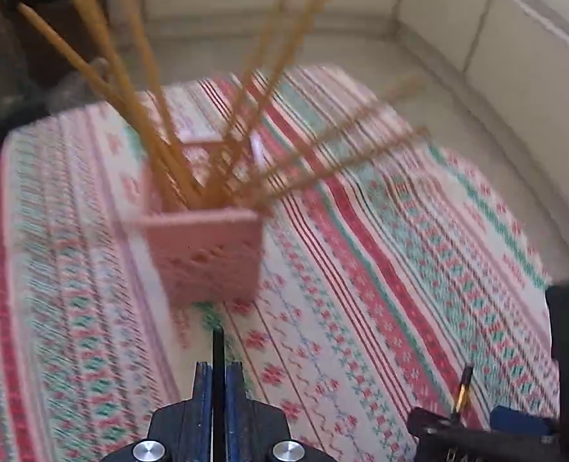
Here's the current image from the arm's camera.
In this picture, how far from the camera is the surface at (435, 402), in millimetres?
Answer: 264
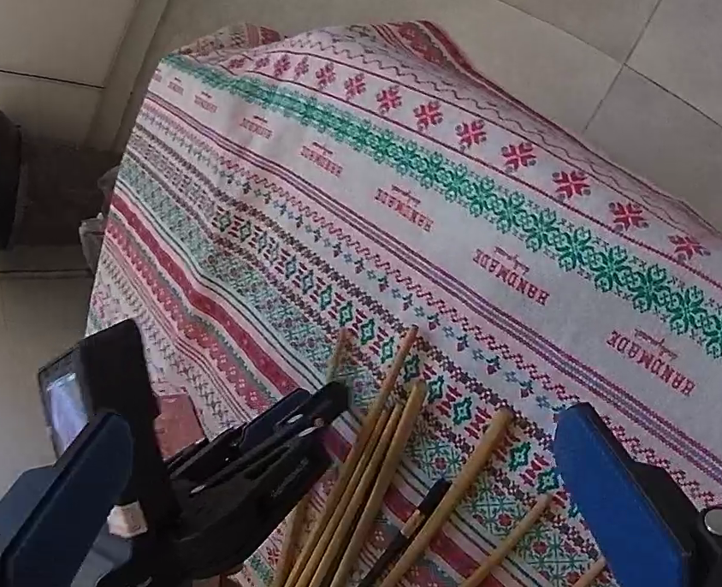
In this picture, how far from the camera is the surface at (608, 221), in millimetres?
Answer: 195
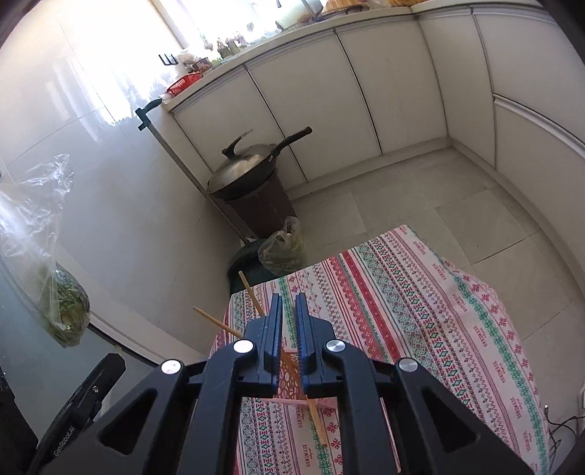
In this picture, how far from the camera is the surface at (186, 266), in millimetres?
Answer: 738
